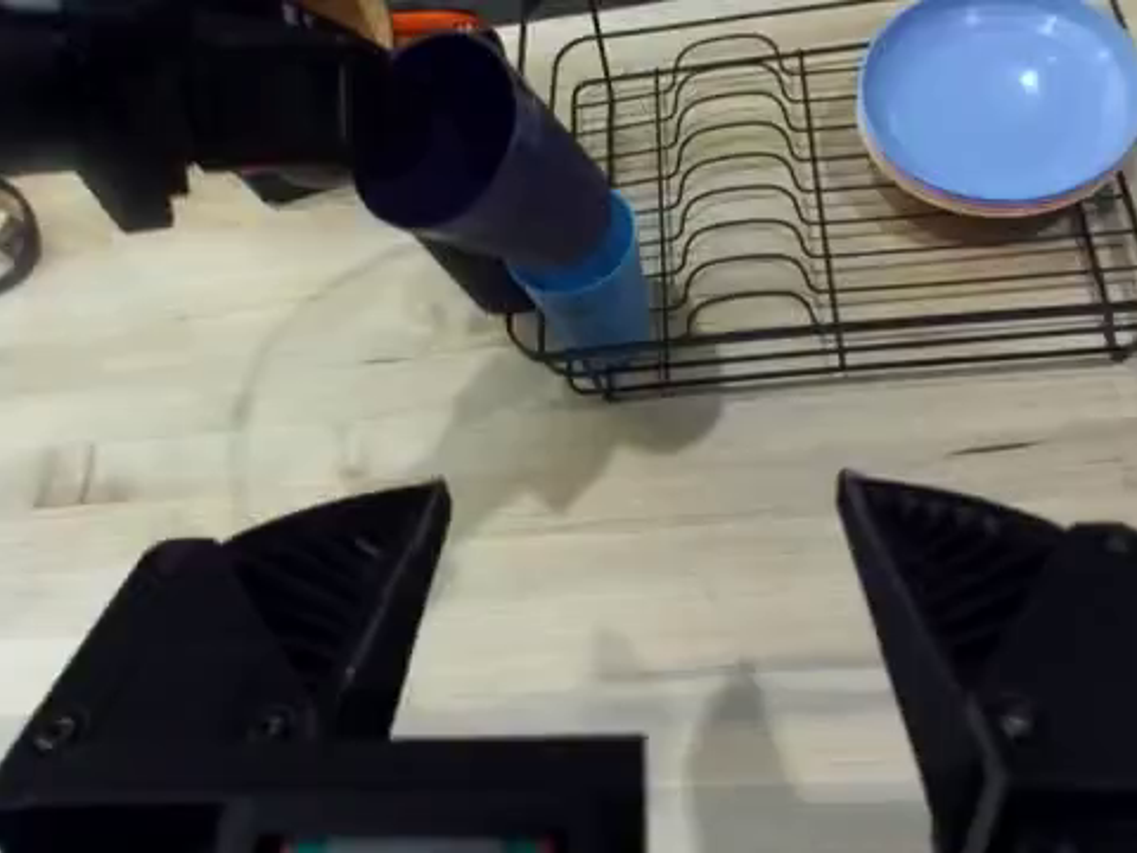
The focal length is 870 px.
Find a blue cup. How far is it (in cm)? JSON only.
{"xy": [591, 292], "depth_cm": 46.0}
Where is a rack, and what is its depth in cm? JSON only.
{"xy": [823, 283], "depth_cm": 57.8}
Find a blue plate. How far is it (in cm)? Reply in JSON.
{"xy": [1003, 81], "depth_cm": 58.2}
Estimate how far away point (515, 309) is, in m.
0.566
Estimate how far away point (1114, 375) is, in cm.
52.3
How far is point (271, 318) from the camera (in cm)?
64.4
